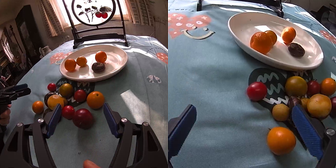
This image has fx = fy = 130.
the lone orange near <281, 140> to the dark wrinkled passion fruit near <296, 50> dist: 0.208 m.
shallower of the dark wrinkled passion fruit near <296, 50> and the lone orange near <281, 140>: The lone orange.
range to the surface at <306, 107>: 0.181 m.
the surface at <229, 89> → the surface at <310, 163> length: 0.174 m.
